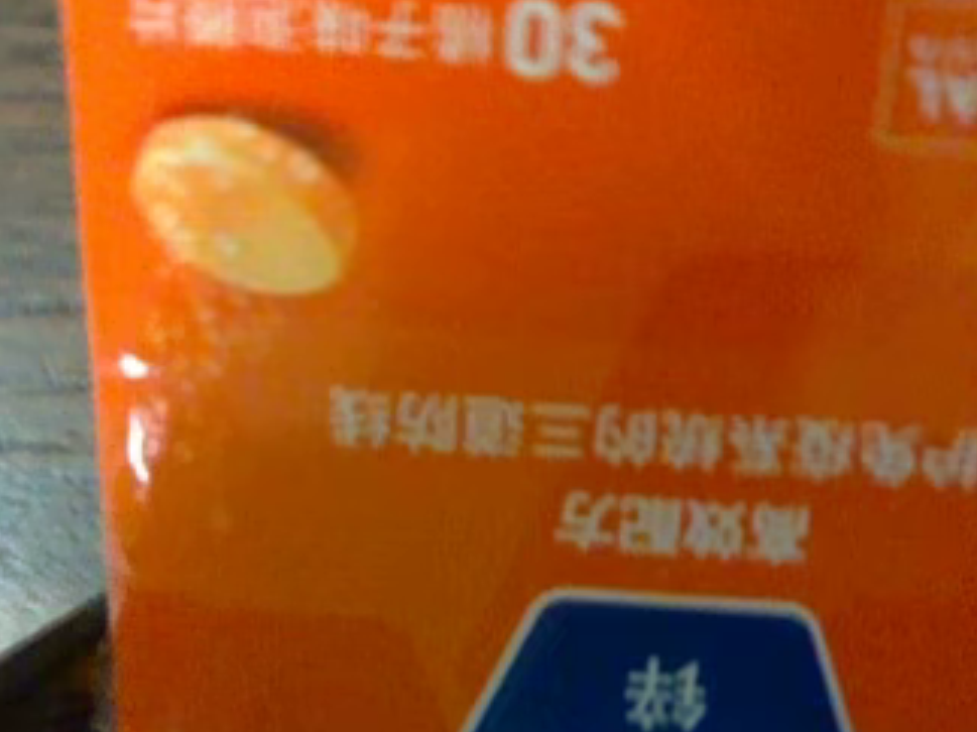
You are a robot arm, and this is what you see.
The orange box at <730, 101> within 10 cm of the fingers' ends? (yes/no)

Yes.

